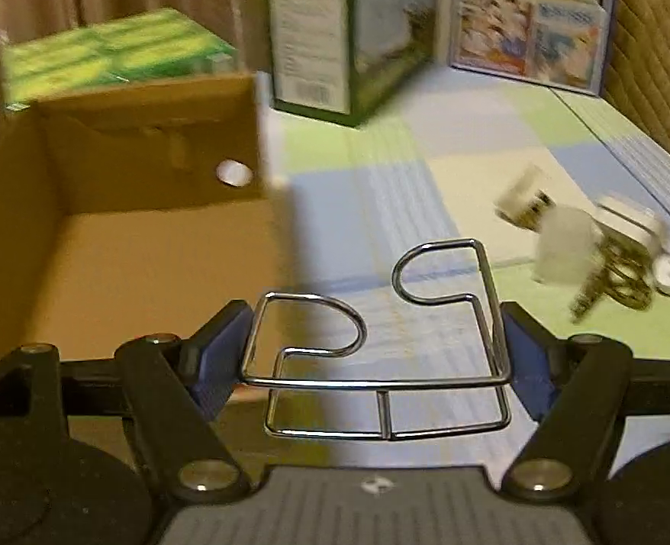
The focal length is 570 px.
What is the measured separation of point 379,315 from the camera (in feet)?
1.370

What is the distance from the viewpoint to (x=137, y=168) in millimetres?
487

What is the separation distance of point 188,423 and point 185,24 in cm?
70.3

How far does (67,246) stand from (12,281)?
0.325 feet

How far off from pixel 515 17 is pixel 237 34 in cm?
100.3

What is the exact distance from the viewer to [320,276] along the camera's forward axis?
0.453 metres

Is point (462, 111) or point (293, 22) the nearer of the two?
point (293, 22)

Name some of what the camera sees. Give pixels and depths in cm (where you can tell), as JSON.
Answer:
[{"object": "open cardboard box", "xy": [86, 238], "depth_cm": 48.7}, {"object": "wire rack", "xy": [384, 384]}]

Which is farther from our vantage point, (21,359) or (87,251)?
(87,251)

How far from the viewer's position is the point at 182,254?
18.61 inches

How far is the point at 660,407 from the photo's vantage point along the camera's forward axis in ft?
0.281

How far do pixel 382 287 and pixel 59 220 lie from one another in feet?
1.007

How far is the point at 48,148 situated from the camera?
1.521 ft

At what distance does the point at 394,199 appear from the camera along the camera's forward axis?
20.84 inches

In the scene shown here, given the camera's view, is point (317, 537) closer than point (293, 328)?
Yes

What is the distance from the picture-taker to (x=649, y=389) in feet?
0.280

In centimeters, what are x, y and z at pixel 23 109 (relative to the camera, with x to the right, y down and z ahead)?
(-26.4, -12.4, 41.2)

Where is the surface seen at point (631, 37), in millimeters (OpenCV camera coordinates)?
(464, -355, 748)
